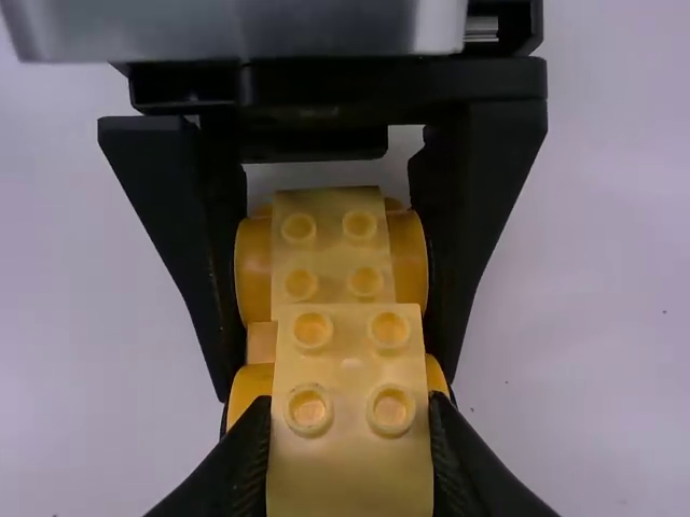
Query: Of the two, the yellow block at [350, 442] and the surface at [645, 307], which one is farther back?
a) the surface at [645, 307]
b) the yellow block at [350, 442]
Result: a
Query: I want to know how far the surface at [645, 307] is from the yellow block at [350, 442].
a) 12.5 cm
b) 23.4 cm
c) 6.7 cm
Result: a
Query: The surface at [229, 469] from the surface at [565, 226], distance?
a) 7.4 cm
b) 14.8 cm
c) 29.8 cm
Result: b
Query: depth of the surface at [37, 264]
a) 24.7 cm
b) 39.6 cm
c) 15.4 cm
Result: c
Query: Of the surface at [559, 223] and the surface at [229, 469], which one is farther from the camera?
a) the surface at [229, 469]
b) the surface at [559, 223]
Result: b
